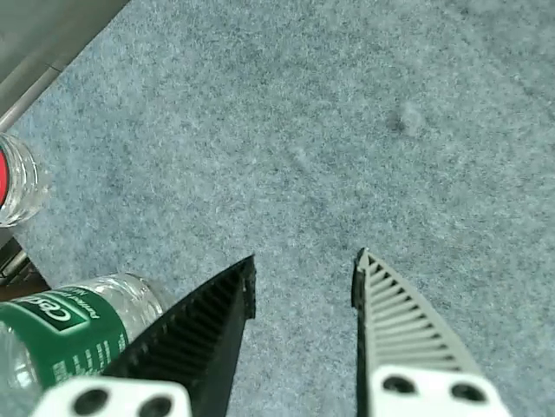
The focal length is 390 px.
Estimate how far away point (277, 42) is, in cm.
23.6
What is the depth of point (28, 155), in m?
0.26
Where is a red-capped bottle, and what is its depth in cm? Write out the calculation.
Pixel: (14, 178)
Opposite edges: (24, 144), (24, 221)
Apparent size = 221 - 144 = 77 px
Physical size ≈ 5.0 cm
Distance from the camera = focal length · physical size / apparent size = 390 · 5.0 / 77 = 25.3 cm
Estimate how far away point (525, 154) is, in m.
0.21
